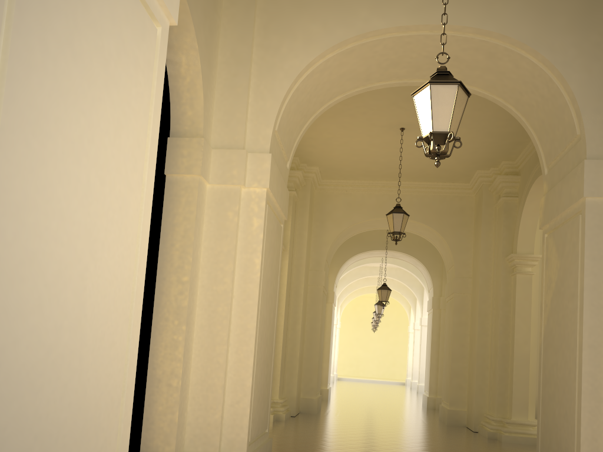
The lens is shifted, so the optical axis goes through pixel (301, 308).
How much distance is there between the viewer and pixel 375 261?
24.2 m

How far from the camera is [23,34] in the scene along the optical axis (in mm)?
1850

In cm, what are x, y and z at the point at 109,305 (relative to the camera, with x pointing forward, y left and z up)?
(258, 96, 1)

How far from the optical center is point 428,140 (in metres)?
4.44

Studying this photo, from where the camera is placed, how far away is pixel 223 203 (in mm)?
6109

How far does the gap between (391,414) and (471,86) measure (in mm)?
10533

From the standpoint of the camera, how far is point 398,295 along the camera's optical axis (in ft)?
116

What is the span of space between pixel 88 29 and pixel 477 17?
209 inches

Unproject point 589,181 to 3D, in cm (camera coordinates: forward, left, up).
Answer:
(569, -317, 140)

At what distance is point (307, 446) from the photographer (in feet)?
30.0

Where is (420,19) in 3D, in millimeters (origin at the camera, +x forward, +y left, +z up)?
(6136, -1412, 3442)

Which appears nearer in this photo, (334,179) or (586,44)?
(586,44)

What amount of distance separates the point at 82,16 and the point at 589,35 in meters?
5.90

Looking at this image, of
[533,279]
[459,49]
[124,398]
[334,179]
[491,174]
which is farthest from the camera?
[334,179]

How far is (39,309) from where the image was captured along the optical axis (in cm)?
203

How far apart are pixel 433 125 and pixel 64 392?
3514 mm

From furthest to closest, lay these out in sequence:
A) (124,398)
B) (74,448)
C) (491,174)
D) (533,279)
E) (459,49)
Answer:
(491,174) > (533,279) > (459,49) > (124,398) > (74,448)

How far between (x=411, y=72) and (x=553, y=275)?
3.37 metres

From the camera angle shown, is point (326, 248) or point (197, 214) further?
point (326, 248)

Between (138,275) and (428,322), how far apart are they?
58.1 ft

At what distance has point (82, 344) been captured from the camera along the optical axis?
7.70ft

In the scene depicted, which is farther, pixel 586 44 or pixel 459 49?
pixel 459 49

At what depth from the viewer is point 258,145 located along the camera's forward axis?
623 centimetres
